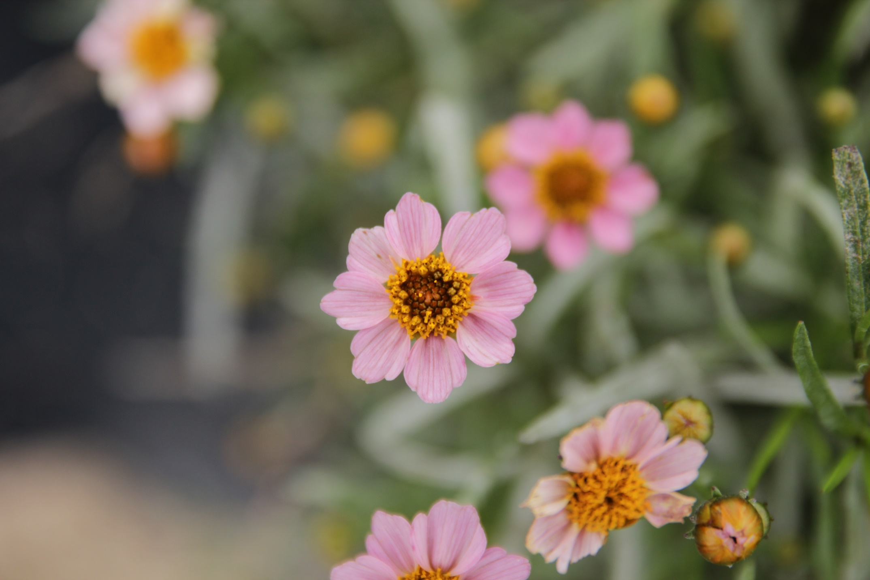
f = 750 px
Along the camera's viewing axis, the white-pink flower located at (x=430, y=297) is 10.5 centimeters out.
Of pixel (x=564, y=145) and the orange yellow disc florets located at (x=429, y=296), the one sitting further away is pixel (x=564, y=145).
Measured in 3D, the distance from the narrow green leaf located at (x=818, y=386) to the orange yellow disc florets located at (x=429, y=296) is 5.5 centimeters.
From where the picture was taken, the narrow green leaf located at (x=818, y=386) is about 10.3 centimeters away.
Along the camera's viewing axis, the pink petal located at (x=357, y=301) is 10.5 centimeters out.
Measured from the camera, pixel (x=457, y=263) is 10.6 centimeters away.
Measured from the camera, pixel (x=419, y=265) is 10.7 centimeters away.
